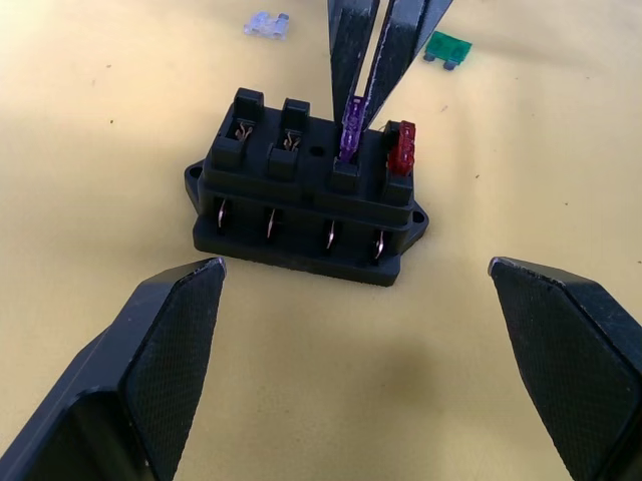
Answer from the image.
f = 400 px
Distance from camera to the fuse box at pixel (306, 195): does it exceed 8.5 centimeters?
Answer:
Yes.
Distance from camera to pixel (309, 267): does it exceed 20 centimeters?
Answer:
No.
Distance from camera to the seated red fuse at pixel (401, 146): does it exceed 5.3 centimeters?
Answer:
Yes.
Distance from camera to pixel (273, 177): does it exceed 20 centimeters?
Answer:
No.
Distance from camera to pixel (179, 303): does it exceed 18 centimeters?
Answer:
No.
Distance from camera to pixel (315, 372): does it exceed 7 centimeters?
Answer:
Yes.
